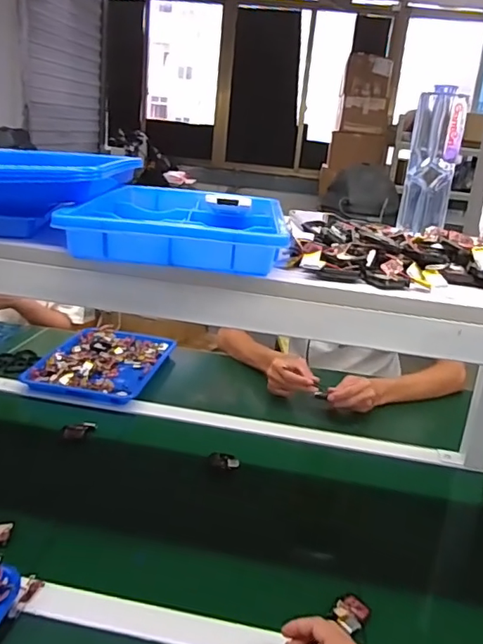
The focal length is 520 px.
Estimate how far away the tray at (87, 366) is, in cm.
113.9
